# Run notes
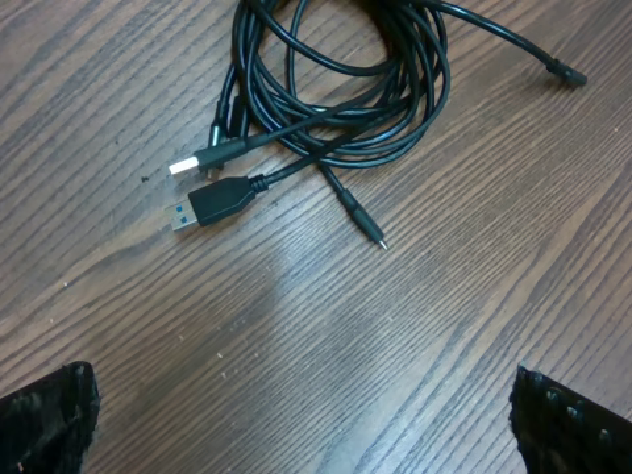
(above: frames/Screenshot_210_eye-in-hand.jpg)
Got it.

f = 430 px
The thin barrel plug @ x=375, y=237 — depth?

23.9 centimetres.

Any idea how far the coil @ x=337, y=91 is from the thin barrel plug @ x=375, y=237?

8.8 centimetres.

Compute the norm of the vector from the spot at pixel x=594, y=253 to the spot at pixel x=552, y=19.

15.4 centimetres.

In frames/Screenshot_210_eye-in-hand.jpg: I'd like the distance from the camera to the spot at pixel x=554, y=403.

8.0 centimetres.

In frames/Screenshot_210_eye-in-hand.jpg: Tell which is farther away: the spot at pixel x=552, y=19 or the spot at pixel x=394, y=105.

The spot at pixel x=552, y=19.

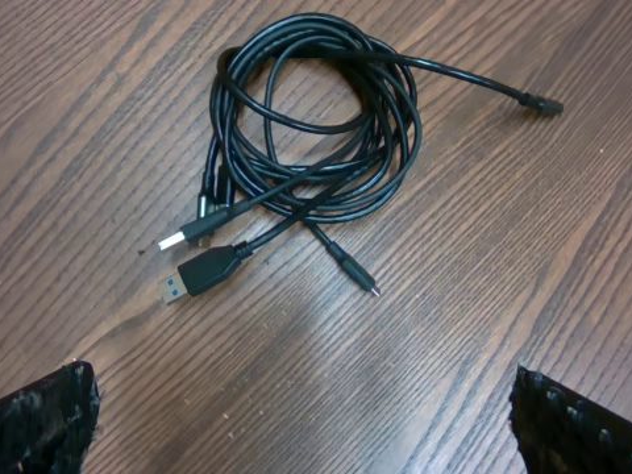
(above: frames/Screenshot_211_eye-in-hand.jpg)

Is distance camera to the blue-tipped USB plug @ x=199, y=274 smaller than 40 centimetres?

Yes.

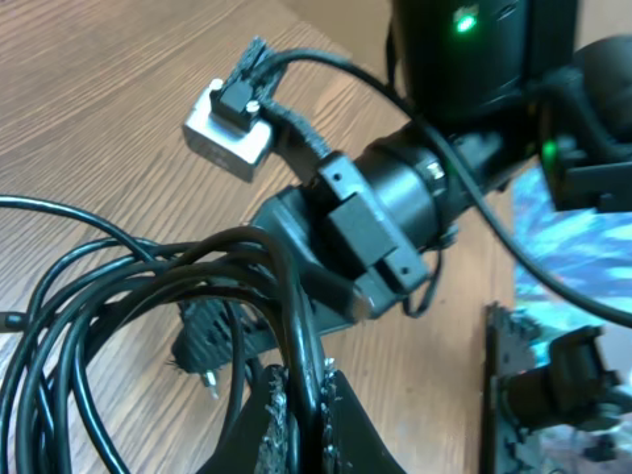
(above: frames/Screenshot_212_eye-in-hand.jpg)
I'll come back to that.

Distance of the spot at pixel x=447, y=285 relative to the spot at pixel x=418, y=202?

45.2 centimetres.

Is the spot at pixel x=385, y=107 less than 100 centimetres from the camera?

Yes.

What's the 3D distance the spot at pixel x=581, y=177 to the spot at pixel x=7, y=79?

52.3 centimetres.

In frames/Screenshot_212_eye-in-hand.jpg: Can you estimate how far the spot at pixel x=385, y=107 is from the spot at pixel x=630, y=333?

55.6 centimetres.

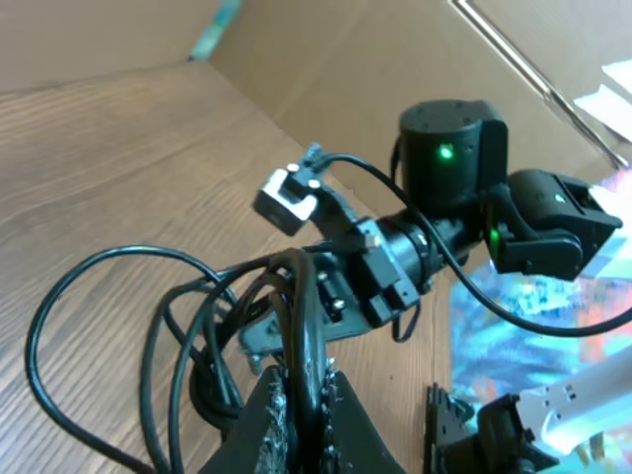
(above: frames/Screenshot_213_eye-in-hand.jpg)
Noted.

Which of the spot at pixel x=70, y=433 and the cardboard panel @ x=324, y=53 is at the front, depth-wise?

The spot at pixel x=70, y=433.

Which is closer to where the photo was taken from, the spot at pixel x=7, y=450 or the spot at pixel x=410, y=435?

The spot at pixel x=7, y=450.

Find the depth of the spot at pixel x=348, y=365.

63.3 centimetres.

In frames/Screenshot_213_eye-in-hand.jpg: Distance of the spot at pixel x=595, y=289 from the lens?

100.5 centimetres.

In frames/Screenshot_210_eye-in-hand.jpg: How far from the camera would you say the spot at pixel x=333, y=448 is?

24.1 centimetres.

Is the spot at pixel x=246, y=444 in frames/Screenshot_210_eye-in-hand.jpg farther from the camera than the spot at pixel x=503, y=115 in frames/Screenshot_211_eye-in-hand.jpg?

No.

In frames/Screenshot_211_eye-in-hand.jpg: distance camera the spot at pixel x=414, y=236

26.0 centimetres.

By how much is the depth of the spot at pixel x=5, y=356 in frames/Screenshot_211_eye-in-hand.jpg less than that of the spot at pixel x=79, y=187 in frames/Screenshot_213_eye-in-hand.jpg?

29.1 centimetres.

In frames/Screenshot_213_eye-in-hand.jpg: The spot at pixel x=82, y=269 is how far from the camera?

44.8 centimetres.

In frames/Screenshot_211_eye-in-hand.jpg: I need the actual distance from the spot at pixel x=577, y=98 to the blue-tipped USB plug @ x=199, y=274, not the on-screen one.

26.6 centimetres.

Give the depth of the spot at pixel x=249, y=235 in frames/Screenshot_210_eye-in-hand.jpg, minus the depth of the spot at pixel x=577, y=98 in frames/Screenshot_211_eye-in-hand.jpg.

-4.6 centimetres.

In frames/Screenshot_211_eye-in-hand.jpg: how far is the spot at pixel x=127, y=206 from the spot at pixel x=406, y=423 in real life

20.4 centimetres.

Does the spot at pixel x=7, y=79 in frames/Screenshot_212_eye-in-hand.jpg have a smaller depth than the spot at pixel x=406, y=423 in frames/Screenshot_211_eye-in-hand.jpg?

No.

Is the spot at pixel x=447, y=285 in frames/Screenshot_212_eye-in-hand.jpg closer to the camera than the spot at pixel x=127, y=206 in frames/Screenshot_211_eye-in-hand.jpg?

No.

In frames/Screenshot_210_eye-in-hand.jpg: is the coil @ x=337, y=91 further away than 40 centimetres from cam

No.

